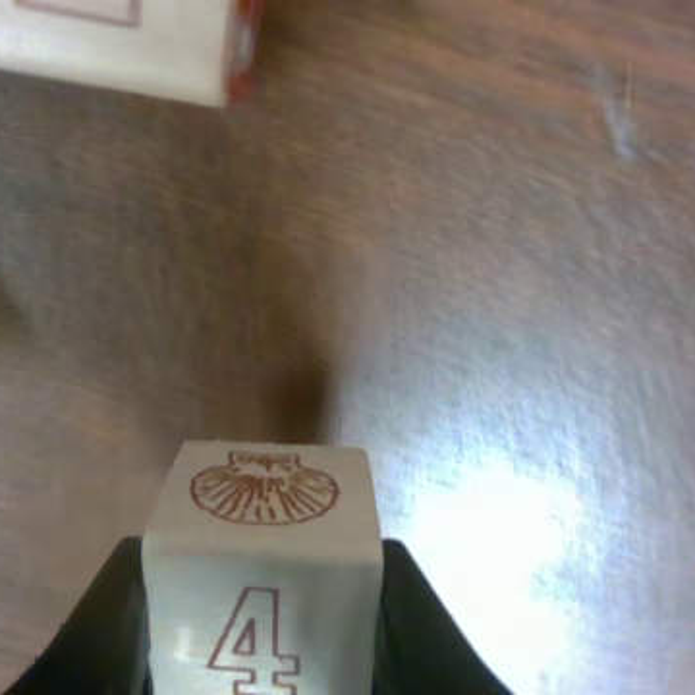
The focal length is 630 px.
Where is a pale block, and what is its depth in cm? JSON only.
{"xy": [263, 537], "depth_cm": 7.6}
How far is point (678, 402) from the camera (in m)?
0.112
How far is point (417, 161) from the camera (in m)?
0.099
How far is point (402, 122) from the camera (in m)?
0.096
